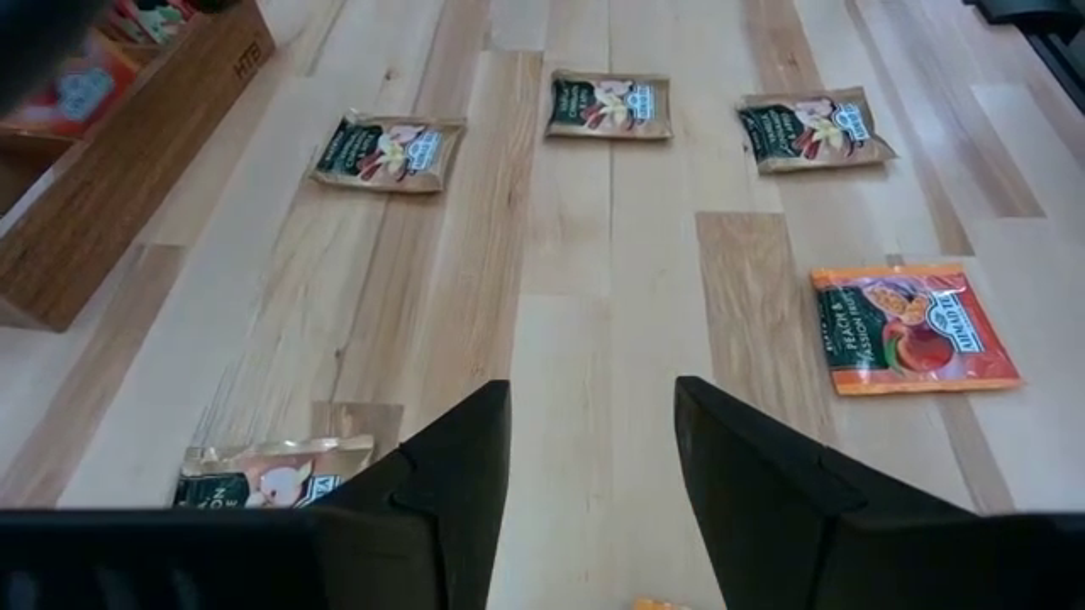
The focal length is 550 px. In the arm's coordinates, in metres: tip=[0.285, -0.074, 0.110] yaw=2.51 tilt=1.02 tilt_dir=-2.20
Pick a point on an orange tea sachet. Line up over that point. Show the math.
Orange tea sachet: pixel (909, 338)
Where the gripper would land: (575, 555)
Gap right in the image ≈ 0.148 m
Gap up in the image ≈ 0.084 m
Image right, in the arm's axes = (cos(yaw), sin(yaw)) = (cos(2.51), sin(2.51)) = (-0.807, 0.590)
Image up, in the arm's axes = (-sin(yaw), cos(yaw)) = (-0.590, -0.807)
Move = gap right × image right + gap up × image up = 0.148 × (-0.807, 0.590) + 0.084 × (-0.590, -0.807) = (-0.169, 0.020) m
New position = tip + move = (0.285, -0.074) + (-0.169, 0.020) = (0.116, -0.054) m
Length of the move = √((-0.169)² + 0.020²) = 0.170 m
Already lined up (within 0.02 m)? 0.170 ≥ 0.02, so no
